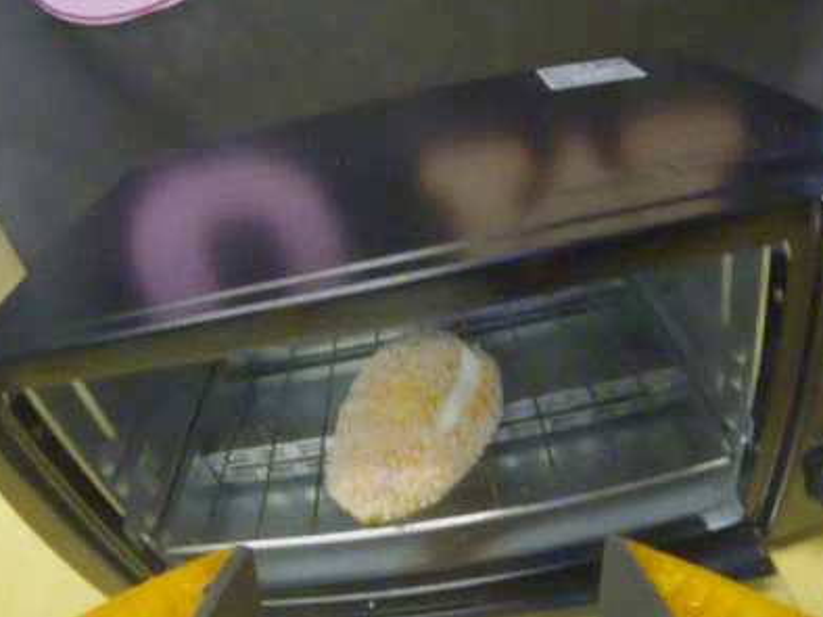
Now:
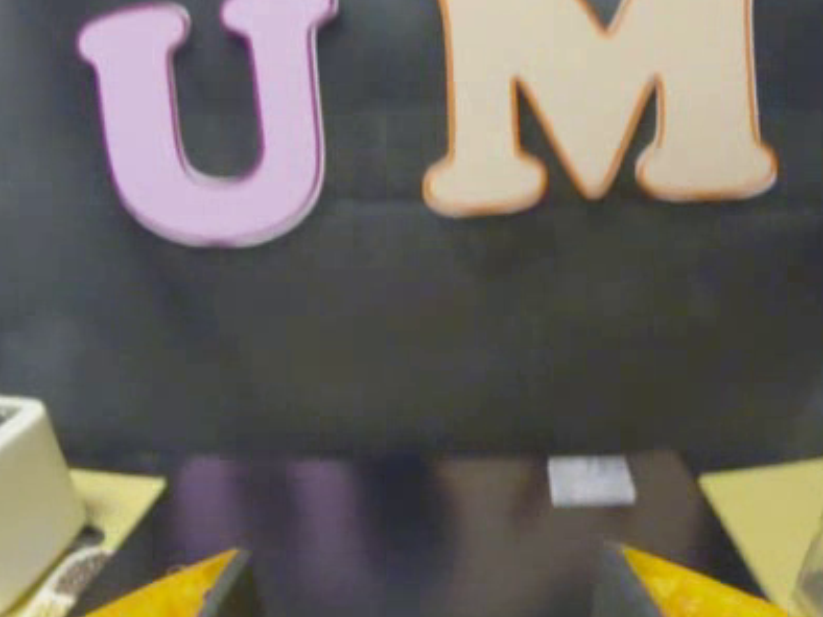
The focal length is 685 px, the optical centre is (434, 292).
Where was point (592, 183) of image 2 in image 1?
out of view
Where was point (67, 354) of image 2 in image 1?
[17, 182]
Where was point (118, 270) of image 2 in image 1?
[51, 78]
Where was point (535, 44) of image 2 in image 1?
out of view
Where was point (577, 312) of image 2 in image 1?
[536, 7]
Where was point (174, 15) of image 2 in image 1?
out of view
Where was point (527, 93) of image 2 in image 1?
out of view
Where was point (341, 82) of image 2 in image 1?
out of view
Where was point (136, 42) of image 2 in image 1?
out of view
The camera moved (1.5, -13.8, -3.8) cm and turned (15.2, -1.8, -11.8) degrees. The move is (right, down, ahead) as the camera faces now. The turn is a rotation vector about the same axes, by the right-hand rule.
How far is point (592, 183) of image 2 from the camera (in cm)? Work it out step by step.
Same point in image 1: out of view, so can't triangulate
Estimated depth ≈ 63.3 cm
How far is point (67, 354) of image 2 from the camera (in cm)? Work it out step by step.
Same point in image 1: (17, 182)
Lens distortion: too large to triangulate
Estimated depth ≈ 73.9 cm
